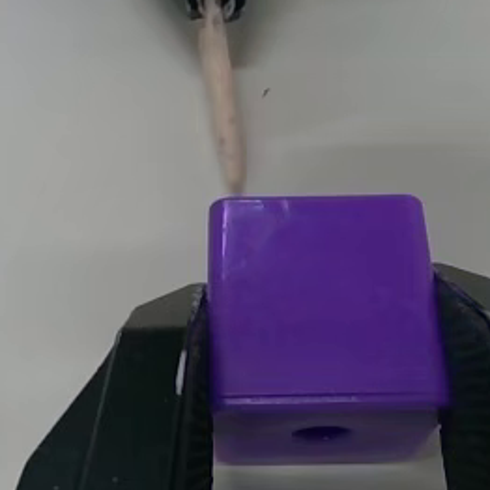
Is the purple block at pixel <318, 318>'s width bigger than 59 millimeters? No
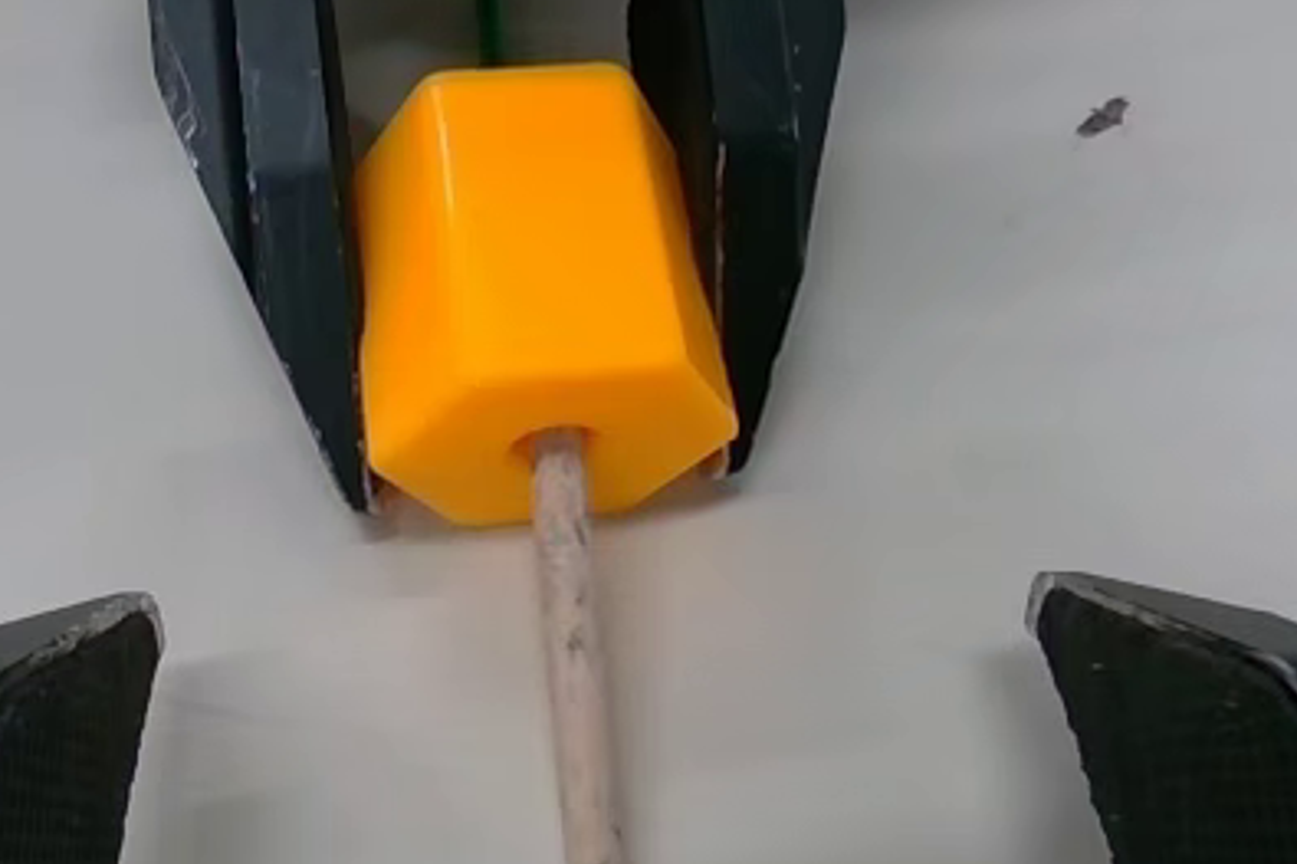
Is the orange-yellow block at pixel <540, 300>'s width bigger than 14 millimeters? Yes
